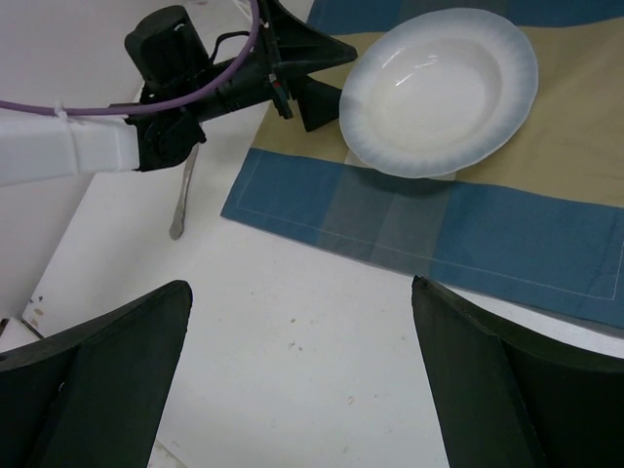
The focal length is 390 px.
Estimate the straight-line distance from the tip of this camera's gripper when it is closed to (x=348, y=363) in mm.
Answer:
278

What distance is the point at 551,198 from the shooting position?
36.1 centimetres

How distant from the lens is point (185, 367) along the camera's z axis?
49.2cm

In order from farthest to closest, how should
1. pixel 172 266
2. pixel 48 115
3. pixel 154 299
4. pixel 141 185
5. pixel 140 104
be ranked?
pixel 141 185, pixel 172 266, pixel 140 104, pixel 48 115, pixel 154 299

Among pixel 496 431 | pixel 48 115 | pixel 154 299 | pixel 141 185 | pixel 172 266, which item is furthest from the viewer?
pixel 141 185

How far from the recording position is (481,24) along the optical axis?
41.2 centimetres

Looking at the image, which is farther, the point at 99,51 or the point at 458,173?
the point at 99,51

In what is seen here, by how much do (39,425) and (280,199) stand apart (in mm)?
446

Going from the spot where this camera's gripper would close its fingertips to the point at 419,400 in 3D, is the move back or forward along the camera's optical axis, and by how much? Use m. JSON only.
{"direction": "forward", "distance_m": 0.210}

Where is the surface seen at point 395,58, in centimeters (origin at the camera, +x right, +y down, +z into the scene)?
(9.8, -21.4, 46.2)

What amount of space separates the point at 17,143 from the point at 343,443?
0.401 metres

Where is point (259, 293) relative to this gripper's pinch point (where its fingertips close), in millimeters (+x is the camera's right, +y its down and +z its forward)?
(-62, 51, 327)

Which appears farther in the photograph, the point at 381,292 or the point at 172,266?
the point at 172,266

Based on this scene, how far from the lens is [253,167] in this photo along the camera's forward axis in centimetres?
54.5

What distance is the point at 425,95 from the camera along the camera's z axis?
446 mm

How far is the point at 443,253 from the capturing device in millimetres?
390

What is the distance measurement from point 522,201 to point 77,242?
703mm

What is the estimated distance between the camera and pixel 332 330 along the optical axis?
419 millimetres

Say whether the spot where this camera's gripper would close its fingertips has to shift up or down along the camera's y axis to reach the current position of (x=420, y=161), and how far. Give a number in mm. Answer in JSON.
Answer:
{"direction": "up", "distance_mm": 97}

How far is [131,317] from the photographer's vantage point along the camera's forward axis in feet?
0.337

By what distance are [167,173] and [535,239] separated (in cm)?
53.7

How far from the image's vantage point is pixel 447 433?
112 mm

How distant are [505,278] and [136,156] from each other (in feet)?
1.266

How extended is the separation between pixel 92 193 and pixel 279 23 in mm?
516

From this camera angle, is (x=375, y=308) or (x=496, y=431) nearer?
(x=496, y=431)

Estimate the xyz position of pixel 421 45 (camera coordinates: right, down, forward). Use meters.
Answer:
(0.127, -0.226, 0.451)

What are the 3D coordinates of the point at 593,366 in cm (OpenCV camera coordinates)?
(4.7, 2.2, 6.3)
